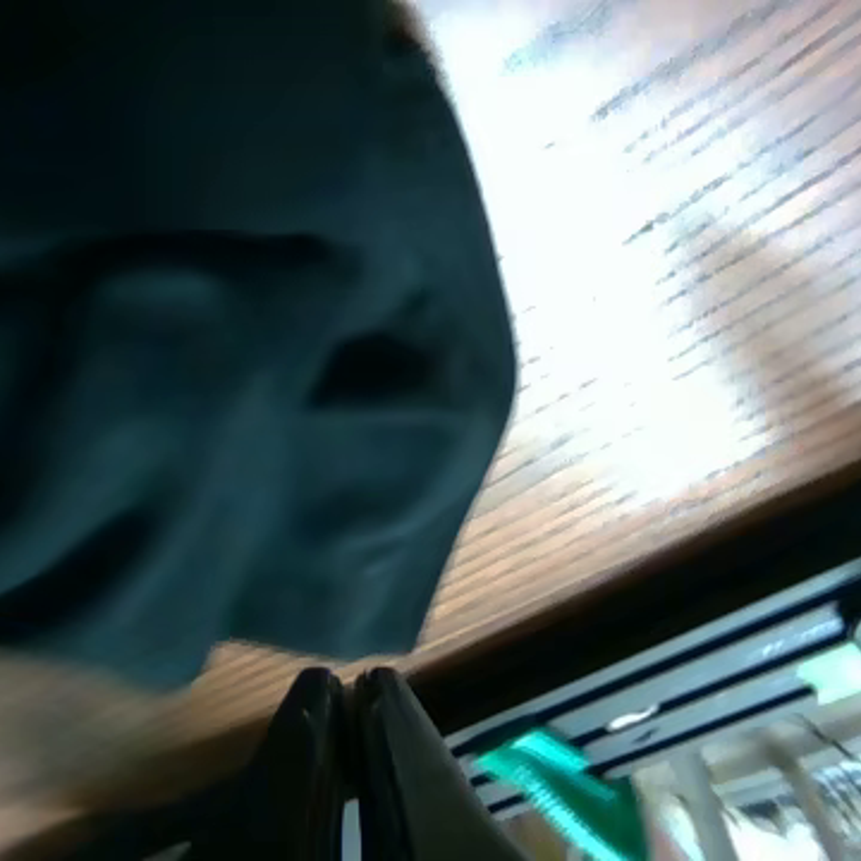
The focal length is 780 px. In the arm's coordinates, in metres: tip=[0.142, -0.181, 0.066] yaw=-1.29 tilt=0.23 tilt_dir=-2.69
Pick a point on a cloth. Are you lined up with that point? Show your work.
Cloth: at (49, 355)
Going straight down, the gripper lands at: (332, 377)
Error right in the image ≈ -0.051 m
Error up in the image ≈ 0.008 m
Image right, in the arm's axes = (cos(yaw), sin(yaw)) = (cos(-1.29), sin(-1.29)) = (0.277, -0.961)
Image up, in the arm's axes = (-sin(yaw), cos(yaw)) = (0.961, 0.277)
Move = error right × image right + error up × image up = -0.051 × (0.277, -0.961) + 0.008 × (0.961, 0.277) = (-0.006, 0.051) m
New position = tip + move = (0.142, -0.181) + (-0.006, 0.051) = (0.136, -0.130) m
Length of the move = √((-0.006)² + 0.051²) = 0.051 m
Lined up (within 0.02 m)? 0.051 ≥ 0.02, so no
